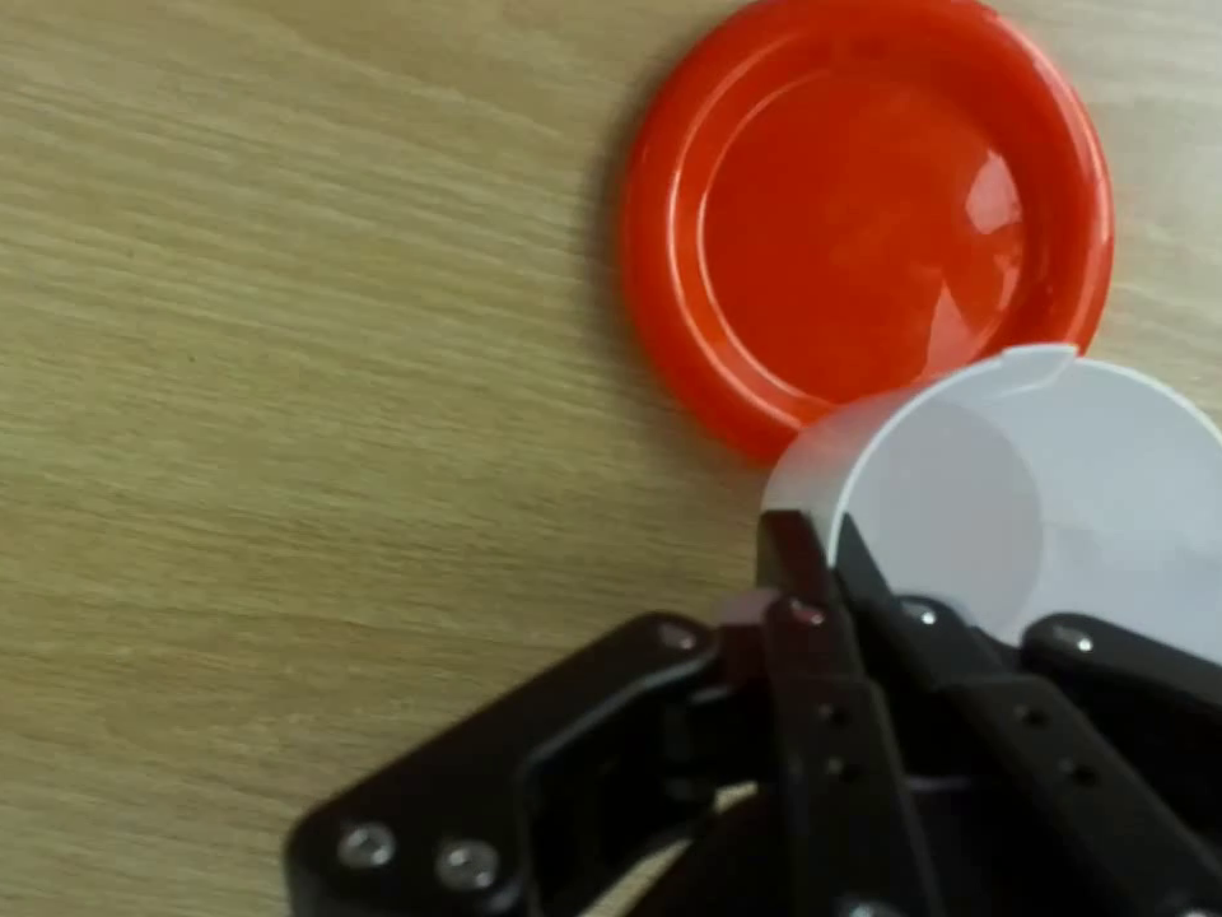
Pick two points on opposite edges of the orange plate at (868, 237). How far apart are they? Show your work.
Physical span ≈ 13.2 cm
Edges: (623, 282), (1087, 116)
Span in pixels = sqrt((1087 - 623)^2 + (282 - 116)^2) = 493 px
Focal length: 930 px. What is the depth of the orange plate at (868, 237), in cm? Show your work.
Depth = focal length * physical span / span in pixels = 930 * 13.2 / 493 = 24.9 cm
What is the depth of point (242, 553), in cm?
24.6
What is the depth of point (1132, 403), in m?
0.18
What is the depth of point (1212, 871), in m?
0.07
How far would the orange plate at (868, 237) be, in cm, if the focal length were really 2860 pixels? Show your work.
Depth = focal length * physical span / span in pixels = 2860 * 13.2 / 493 = 76.6 cm
